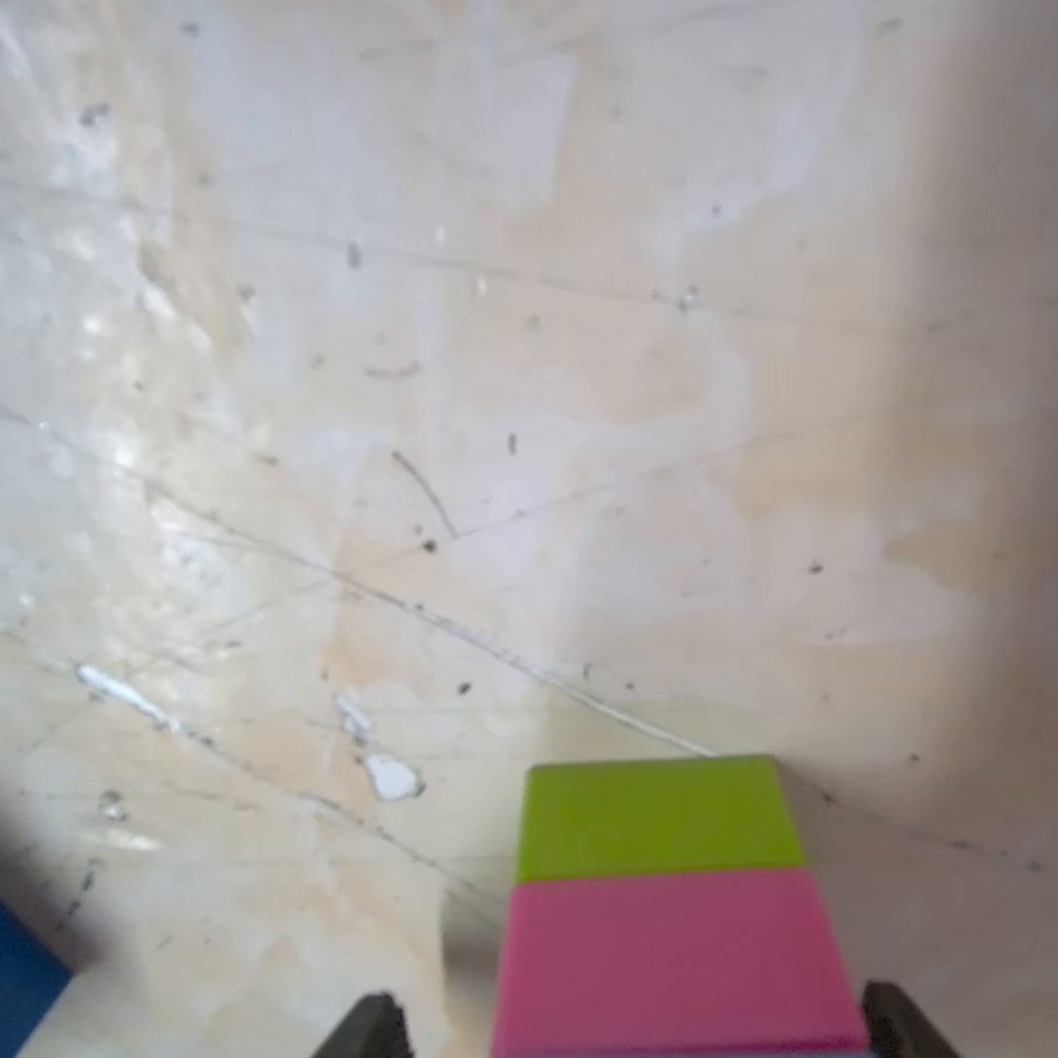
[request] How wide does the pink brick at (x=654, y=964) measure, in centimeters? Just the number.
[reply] 1.7
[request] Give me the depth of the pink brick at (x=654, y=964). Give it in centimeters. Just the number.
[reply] 6.8
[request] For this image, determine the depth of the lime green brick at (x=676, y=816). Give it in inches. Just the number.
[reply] 3.4
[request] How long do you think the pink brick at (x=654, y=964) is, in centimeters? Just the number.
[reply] 3.1
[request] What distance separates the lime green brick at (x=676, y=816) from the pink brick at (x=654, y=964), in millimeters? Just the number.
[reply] 20
